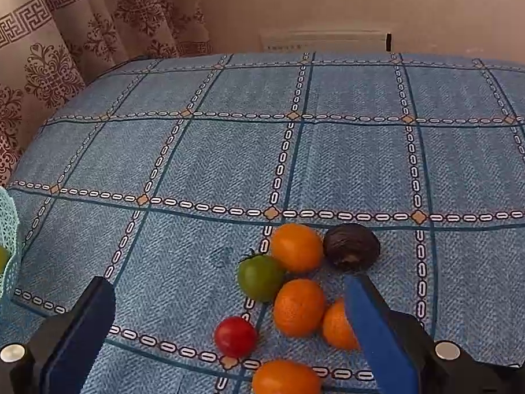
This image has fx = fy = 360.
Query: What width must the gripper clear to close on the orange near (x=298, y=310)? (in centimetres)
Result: Maybe 3.3 cm.
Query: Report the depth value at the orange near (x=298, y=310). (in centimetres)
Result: It's about 21.1 cm away.
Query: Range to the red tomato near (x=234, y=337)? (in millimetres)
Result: The depth is 219 mm.
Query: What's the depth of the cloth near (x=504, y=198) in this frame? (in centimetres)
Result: 24.5 cm.
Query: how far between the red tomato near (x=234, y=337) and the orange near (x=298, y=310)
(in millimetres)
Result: The distance is about 46 mm.
